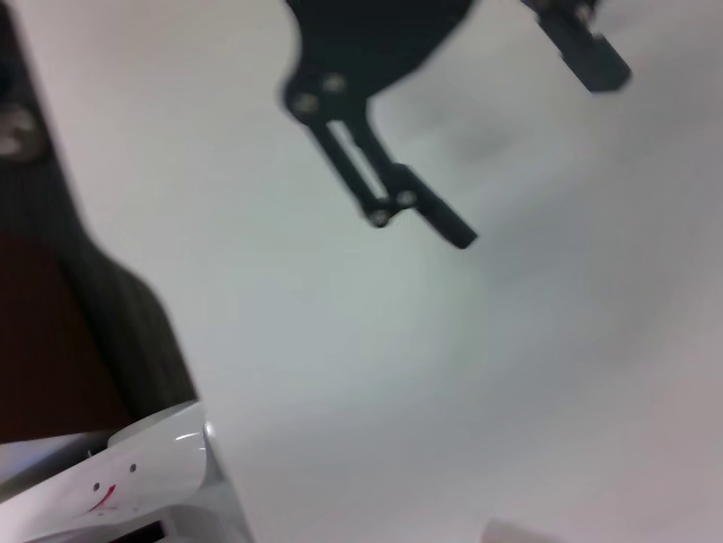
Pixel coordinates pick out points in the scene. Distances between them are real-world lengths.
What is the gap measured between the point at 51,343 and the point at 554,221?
3.385ft

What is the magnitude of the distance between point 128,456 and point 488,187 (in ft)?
2.486

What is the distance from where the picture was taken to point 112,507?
888 mm

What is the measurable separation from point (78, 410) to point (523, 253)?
968mm

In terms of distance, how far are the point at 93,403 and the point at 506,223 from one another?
3.273ft

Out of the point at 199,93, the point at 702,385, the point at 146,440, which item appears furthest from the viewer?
the point at 146,440

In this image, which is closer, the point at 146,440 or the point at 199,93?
the point at 199,93

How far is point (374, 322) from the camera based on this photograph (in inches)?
11.84

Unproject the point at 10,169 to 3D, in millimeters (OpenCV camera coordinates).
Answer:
(-698, -208, 1349)

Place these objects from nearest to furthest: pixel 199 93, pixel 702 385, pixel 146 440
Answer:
pixel 702 385 → pixel 199 93 → pixel 146 440

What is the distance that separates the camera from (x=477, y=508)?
0.915ft

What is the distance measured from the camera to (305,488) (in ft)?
0.974

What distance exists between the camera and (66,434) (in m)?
1.017

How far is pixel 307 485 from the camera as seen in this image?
11.69 inches

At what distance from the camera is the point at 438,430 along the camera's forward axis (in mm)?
287

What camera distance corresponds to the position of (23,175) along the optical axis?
52.75 inches

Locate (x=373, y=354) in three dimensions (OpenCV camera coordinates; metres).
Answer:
(0.002, 0.034, 0.299)

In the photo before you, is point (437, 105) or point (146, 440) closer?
point (437, 105)

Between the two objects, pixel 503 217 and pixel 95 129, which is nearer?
pixel 503 217

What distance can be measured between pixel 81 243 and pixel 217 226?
3.507 ft

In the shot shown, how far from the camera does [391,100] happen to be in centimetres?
31.5

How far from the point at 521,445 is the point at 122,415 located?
1025mm

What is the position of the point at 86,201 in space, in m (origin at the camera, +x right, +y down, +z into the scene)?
(-0.142, -0.037, 0.347)
